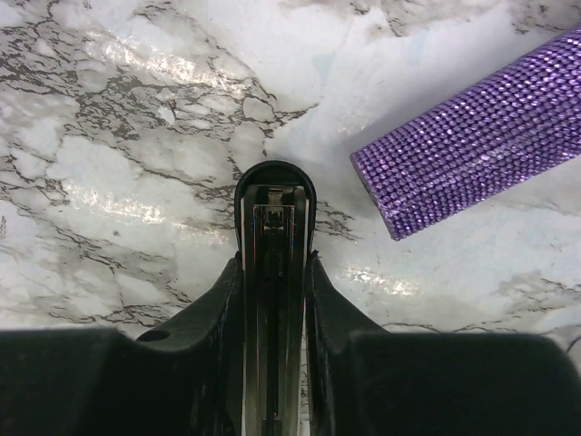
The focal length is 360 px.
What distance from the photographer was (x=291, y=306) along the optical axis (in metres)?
0.140

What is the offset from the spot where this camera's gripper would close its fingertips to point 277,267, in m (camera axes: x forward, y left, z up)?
(-0.014, 0.000, 0.002)

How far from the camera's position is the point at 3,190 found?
14.6 centimetres

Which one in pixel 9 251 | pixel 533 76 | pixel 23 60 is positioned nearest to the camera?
pixel 533 76

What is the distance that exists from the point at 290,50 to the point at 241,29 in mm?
19

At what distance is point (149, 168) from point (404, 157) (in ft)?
0.325

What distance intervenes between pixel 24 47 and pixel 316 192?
12.2cm

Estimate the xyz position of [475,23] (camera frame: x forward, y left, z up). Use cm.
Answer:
(13.0, -6.7, 7.3)

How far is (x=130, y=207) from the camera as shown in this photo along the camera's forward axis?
149 millimetres

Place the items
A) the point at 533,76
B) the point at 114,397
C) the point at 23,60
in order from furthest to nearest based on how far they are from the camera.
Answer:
the point at 23,60 → the point at 533,76 → the point at 114,397

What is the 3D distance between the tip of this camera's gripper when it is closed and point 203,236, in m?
0.035

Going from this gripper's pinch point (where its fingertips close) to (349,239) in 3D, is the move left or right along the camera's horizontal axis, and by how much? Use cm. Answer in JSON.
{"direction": "right", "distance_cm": 3.1}

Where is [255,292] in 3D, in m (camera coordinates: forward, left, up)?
(0.135, 0.014, -0.027)

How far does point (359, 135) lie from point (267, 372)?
0.102 meters

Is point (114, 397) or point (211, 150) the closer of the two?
point (114, 397)

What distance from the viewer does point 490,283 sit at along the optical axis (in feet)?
0.534

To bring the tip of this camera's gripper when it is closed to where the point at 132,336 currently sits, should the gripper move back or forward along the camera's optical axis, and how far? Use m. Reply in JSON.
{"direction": "forward", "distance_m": 0.019}

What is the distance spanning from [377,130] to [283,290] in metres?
0.073

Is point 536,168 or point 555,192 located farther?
point 555,192

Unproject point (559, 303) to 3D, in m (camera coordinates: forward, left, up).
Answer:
(0.167, -0.126, -0.040)

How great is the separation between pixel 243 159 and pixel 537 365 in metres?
0.126

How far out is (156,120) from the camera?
13.9 cm

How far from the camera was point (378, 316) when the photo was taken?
167 millimetres

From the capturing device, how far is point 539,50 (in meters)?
0.114

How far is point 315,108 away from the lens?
0.455 ft

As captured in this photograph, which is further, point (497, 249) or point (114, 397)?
point (497, 249)

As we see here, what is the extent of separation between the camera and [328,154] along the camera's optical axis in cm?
14.4
